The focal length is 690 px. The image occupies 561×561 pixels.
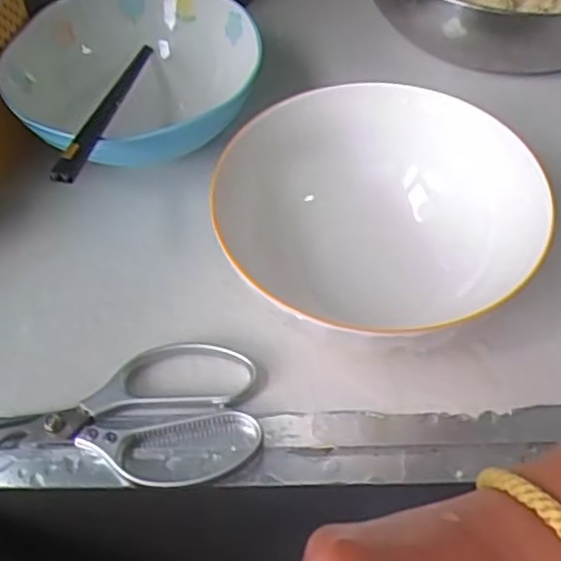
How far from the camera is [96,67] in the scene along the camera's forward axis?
0.577m

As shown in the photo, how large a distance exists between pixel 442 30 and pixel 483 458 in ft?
1.212

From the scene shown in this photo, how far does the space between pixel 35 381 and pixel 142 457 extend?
9.5cm

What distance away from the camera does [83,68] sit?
1.885ft

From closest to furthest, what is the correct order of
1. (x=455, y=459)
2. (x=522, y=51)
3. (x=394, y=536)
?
(x=394, y=536)
(x=455, y=459)
(x=522, y=51)

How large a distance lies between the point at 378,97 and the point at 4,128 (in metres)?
0.297

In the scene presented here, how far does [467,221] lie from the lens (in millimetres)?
445

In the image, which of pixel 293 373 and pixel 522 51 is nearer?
pixel 293 373

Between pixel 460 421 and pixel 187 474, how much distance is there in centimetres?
16.9

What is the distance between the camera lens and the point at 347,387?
0.440 meters

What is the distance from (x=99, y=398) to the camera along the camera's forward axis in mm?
431

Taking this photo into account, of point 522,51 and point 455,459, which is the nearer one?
point 455,459

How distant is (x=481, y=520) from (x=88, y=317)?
33.0cm

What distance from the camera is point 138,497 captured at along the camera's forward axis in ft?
1.337

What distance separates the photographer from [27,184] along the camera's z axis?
56.2 centimetres

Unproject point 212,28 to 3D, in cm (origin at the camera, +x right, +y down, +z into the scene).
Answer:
(-5.8, -21.5, 58.8)

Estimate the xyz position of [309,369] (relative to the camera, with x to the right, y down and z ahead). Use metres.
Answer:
(0.019, 0.058, 0.449)

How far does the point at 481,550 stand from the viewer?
8.24 inches

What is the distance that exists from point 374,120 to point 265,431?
0.721 feet

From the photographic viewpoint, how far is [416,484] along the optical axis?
40.6cm

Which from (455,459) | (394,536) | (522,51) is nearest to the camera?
(394,536)

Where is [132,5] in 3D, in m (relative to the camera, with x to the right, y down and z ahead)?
(-0.128, -0.239, 0.600)
